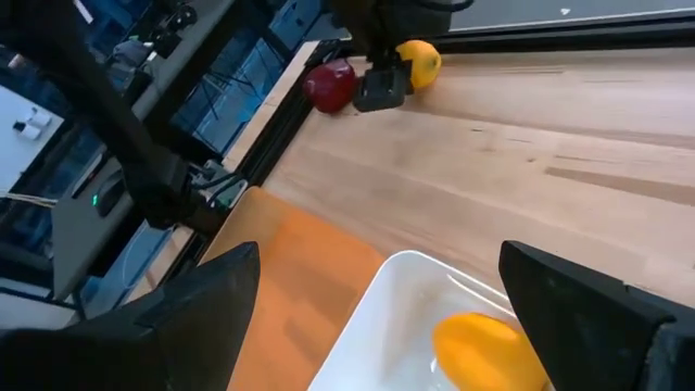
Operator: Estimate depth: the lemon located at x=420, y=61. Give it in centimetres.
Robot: Approximately 43.3 centimetres.
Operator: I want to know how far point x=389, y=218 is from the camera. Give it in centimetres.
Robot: Close to 39.5 centimetres.
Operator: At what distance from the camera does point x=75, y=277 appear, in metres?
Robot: Roughly 0.743 metres.
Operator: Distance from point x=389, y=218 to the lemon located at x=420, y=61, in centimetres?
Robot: My estimate is 19.9 centimetres.
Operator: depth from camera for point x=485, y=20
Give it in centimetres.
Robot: About 44.6 centimetres.
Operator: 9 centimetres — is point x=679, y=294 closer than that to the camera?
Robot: no
